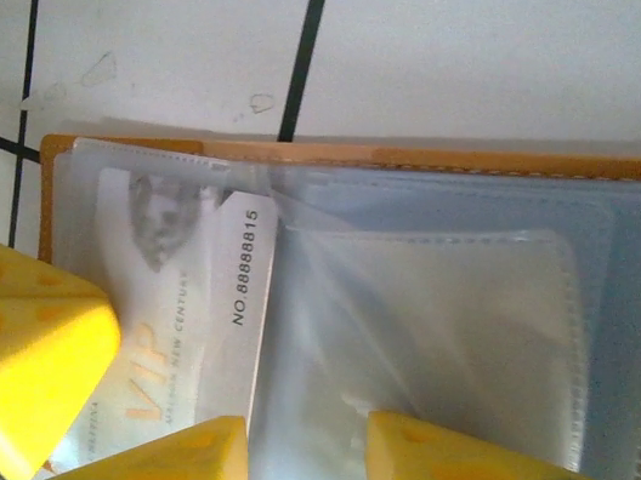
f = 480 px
distance from the spot at x=430, y=331 to the surface at x=501, y=319? (Unit: centimetres) Answer: 1.3 centimetres.
Please compare the surface at x=289, y=38 and the surface at x=552, y=308 and say which is nearer to the camera. Answer: The surface at x=552, y=308.
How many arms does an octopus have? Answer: An octopus has eight arms.
what depth is the surface at x=215, y=89 at
(Unit: centimetres) Answer: 11.3 centimetres.
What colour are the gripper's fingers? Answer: Bright yellow
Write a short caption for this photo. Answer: Cards in a holder's clear plastic sleeves
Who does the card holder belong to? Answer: I can't tell who owns it from the photo.
The spot at x=430, y=331 — depth? (Unit: centimetres) Answer: 8.9 centimetres.
